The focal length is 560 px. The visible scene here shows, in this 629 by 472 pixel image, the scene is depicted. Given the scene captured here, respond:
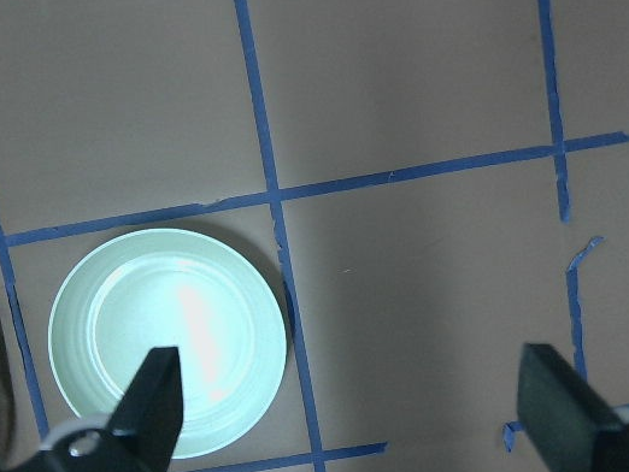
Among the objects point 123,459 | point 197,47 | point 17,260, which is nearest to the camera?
point 123,459

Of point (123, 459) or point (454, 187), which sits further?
point (454, 187)

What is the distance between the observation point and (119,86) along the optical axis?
0.457 metres

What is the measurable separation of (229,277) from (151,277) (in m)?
0.067

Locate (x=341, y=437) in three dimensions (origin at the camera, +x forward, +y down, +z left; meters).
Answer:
(0.507, 0.180, -0.024)

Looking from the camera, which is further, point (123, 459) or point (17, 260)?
point (17, 260)

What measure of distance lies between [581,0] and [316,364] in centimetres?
36.9

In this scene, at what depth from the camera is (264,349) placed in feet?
1.572

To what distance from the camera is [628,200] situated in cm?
47.2

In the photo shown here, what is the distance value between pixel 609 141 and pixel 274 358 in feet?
1.083

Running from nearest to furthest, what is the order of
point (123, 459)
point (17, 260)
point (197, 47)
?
point (123, 459)
point (197, 47)
point (17, 260)

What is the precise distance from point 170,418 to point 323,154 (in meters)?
0.352

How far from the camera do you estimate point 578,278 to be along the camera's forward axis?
0.483m

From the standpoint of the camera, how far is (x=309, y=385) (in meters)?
0.499

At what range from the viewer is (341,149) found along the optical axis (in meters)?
0.465

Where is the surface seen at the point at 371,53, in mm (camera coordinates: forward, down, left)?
(452, -147, -46)

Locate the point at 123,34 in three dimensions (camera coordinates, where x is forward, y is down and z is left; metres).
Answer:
(0.450, -0.163, 0.154)

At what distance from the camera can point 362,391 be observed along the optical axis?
500 millimetres

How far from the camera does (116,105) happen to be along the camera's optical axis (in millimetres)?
459

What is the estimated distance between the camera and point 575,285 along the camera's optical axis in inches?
19.06

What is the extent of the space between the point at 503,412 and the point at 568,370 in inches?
16.07

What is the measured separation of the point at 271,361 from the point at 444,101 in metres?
0.258

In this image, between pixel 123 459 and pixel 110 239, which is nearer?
pixel 123 459
